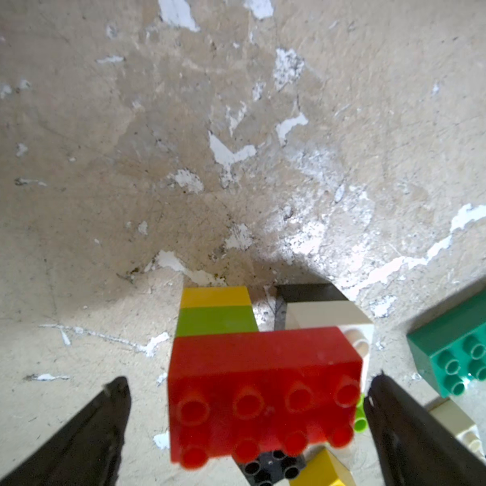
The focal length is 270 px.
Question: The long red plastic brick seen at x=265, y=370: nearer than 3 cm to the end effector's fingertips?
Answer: Yes.

